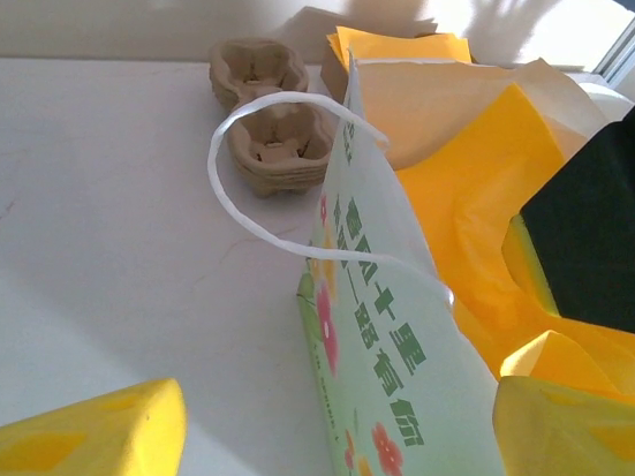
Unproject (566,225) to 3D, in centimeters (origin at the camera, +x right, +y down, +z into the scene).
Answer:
(7.3, -0.4, 12.9)

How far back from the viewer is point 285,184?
1.467ft

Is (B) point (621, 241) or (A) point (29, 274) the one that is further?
(A) point (29, 274)

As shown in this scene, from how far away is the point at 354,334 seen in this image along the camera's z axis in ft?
0.80

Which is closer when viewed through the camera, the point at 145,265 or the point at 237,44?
the point at 145,265

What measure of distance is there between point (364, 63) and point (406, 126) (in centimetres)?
6.4

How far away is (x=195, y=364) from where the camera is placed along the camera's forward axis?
0.38m

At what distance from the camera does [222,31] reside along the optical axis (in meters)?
0.61

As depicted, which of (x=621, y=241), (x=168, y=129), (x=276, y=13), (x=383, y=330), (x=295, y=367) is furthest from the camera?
(x=276, y=13)

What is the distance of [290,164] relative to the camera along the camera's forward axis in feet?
1.42

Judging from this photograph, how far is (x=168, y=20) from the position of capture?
22.73 inches

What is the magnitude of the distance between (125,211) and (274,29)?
341 millimetres

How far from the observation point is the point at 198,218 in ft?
1.51

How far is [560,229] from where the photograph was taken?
0.13m

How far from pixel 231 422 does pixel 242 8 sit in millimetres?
502

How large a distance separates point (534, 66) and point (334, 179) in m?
0.13

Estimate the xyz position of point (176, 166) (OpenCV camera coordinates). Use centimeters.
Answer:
(-15.2, -7.8, 49.5)

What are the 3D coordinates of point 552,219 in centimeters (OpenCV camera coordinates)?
(7.0, -0.5, 13.2)

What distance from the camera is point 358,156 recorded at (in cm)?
20.6

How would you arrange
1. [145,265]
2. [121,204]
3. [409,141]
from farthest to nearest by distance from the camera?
[121,204], [145,265], [409,141]

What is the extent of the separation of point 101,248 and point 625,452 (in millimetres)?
431

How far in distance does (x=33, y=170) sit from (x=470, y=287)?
0.44 meters

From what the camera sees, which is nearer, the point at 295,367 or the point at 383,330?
the point at 383,330
